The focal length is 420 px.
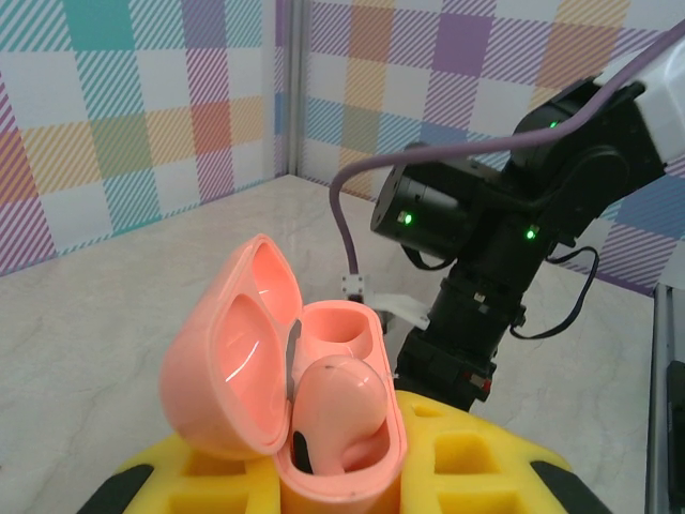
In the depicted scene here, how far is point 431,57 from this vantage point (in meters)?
0.727

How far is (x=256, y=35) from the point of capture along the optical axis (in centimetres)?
78.3

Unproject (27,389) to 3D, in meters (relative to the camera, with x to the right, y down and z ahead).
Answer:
(-0.286, 0.121, 0.385)

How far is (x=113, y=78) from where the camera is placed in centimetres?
59.7

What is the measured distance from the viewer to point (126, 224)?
688mm

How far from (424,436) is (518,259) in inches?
9.78

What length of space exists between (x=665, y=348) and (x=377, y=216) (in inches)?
17.91

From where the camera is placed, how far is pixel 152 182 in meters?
0.704

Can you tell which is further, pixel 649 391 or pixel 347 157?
pixel 347 157

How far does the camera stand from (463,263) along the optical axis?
0.308 meters

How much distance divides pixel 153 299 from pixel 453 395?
38.1 cm

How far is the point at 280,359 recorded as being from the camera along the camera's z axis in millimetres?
75

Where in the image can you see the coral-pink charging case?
(322, 487)

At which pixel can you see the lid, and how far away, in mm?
(230, 354), 65 mm

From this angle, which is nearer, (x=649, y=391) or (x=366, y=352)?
(x=366, y=352)

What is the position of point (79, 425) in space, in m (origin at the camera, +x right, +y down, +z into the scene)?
(-0.221, 0.144, 0.357)

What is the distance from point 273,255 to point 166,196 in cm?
70.5

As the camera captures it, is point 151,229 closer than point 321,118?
Yes

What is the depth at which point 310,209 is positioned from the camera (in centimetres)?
78.5
